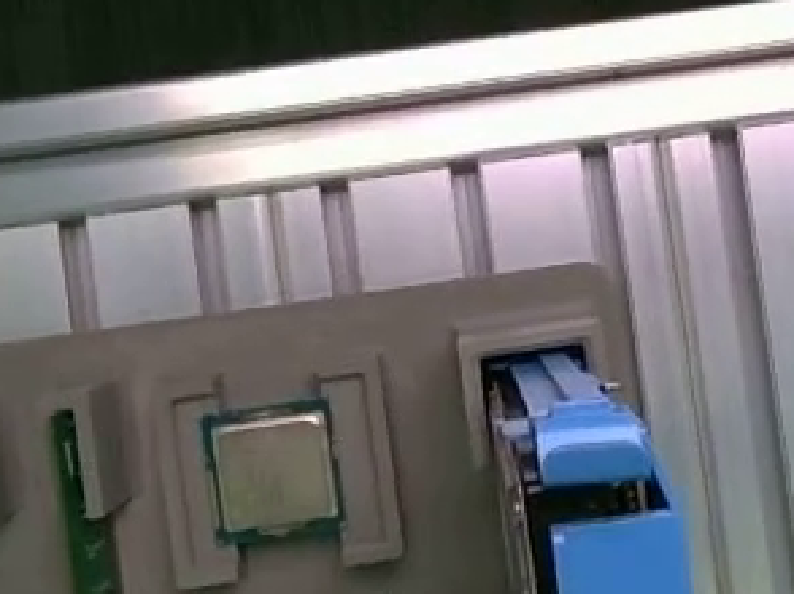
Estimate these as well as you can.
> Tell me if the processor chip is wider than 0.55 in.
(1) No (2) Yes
(2)
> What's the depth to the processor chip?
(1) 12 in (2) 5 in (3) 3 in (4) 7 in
(1)
